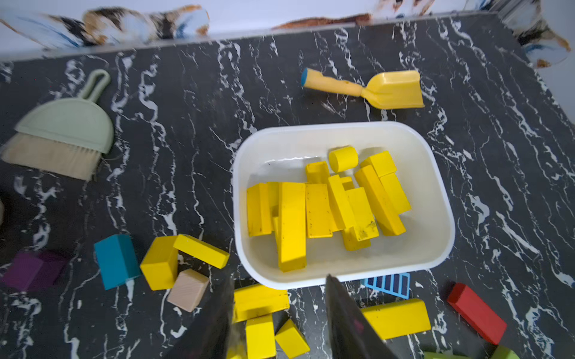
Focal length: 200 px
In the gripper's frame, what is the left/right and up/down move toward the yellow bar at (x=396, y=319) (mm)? 137 millimeters to the right, 164 millimeters down
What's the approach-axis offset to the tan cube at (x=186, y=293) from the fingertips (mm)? 76 millimeters
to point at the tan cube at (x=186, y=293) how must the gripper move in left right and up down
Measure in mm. 101 millimeters to the left, 116 millimeters down
